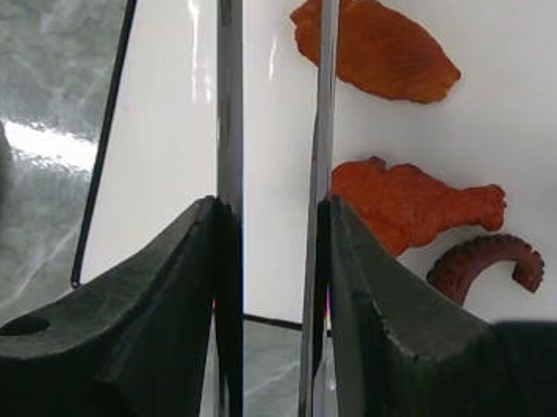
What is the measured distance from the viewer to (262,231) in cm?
24.9

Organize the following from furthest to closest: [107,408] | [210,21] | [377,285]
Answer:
1. [210,21]
2. [377,285]
3. [107,408]

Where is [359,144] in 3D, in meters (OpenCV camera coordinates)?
(0.032, -0.026, 0.242)

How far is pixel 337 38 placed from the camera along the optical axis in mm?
221

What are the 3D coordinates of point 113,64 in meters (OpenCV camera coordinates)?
(-0.066, -0.058, 0.243)

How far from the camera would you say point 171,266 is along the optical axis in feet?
0.339

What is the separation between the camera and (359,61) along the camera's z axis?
0.737ft

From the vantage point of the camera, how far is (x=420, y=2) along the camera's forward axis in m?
0.227

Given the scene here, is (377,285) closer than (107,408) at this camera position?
No

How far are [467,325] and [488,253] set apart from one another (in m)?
0.180

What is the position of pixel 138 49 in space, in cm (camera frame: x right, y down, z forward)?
(-5.2, -6.0, 22.6)

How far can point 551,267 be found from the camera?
255 millimetres

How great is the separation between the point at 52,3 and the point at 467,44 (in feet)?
0.535

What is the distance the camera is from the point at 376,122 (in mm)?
240

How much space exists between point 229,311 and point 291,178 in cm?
10.8

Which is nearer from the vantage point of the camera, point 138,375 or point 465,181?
point 138,375

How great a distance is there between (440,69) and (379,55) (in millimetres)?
25

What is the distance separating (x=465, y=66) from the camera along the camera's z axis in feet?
0.769

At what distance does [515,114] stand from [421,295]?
175mm

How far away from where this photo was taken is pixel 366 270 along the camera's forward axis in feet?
0.326

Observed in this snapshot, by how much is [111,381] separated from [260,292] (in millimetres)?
187

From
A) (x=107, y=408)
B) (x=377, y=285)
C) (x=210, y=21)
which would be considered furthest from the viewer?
(x=210, y=21)

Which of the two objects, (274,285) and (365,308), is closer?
(365,308)
